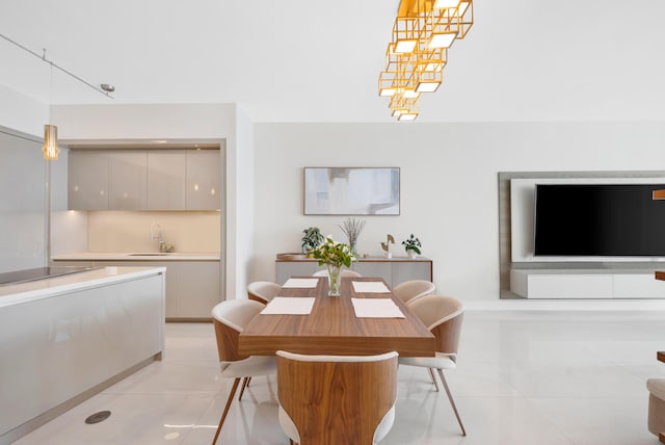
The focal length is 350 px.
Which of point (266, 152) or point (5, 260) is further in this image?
point (266, 152)

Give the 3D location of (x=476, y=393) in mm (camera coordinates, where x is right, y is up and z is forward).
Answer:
(1089, -1293, 2646)

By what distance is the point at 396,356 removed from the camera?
4.63ft

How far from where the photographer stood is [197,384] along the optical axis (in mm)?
2803

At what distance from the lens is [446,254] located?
518 centimetres

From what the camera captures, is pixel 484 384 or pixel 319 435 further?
pixel 484 384

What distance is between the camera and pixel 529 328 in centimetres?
432

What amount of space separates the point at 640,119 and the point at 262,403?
6316 mm

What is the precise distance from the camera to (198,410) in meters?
2.41

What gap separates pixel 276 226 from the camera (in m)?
5.23

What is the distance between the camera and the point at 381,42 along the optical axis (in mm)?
2938

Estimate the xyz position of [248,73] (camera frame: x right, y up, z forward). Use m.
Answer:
(-0.85, 1.52, 3.56)

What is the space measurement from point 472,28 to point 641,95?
3.04 metres

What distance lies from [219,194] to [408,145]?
9.26 ft

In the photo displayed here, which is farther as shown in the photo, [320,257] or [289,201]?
[289,201]

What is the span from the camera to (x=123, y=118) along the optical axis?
4359 mm

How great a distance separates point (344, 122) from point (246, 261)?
97.6 inches

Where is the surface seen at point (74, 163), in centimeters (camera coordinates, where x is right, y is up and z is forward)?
(-341, 77, 461)

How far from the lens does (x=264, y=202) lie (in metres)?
5.23

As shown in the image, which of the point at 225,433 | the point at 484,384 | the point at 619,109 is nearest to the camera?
the point at 225,433

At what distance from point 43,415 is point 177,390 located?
2.63 feet

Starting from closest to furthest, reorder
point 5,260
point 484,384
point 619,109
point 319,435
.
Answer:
point 319,435, point 484,384, point 5,260, point 619,109

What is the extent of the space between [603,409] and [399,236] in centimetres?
311
